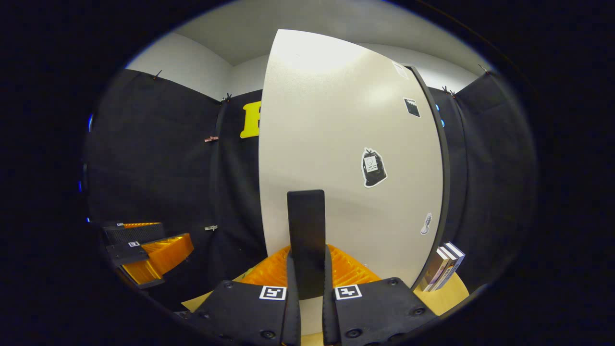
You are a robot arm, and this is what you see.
- Order the spot at pixel column 190, row 138 and the spot at pixel column 329, row 113 by distance to the camera: which is closest?
- the spot at pixel column 329, row 113
- Could you tell me how far apart the spot at pixel column 226, row 98 and the spot at pixel column 215, row 216 really are?
- 96.5 centimetres
- At what distance from the camera does the spot at pixel column 219, row 128 appear?
- 86.2 centimetres
- How distant is the spot at pixel column 219, row 128 from the spot at pixel column 273, row 105?
- 95.7 centimetres
- Tell me the distance from the viewpoint to the spot at pixel column 226, row 98.
- 90.2 centimetres
